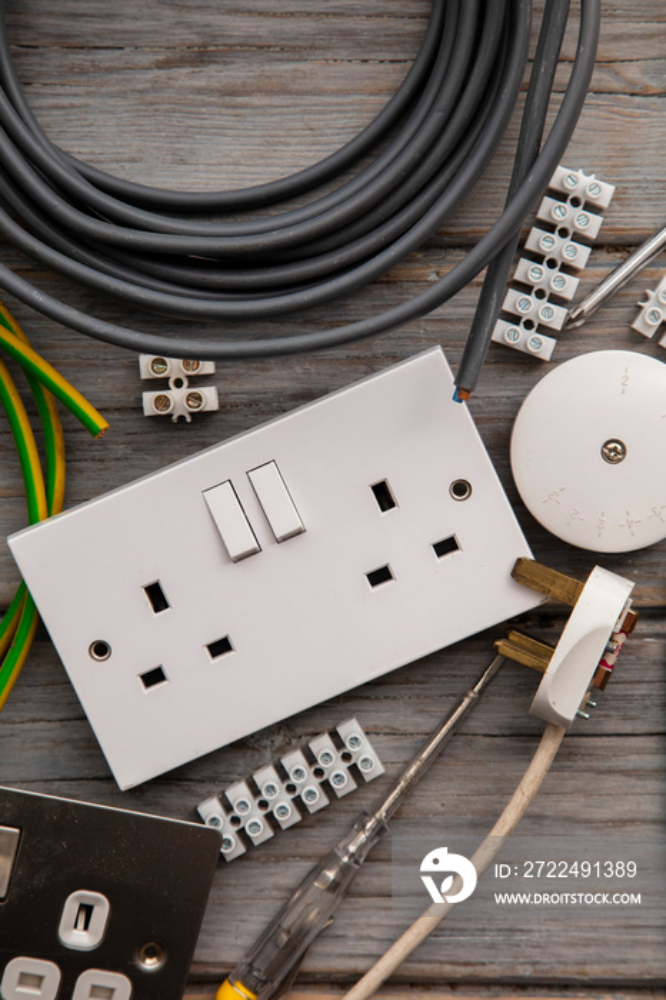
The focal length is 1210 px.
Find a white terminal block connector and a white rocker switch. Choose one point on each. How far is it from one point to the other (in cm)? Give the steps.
White terminal block connector: pixel (552, 260), depth ≈ 39.6 cm
White rocker switch: pixel (276, 502), depth ≈ 37.5 cm
Offset across the image ≈ 12.0 cm
Depth offset = 39.6 − 37.5 = 2.1 cm
Total distance = √(offset across the image² + depth offset²) = √(12.0² + 2.1²) = 12.2 cm
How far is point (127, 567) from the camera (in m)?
0.376
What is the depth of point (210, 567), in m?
0.378
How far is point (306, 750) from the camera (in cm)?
39.4
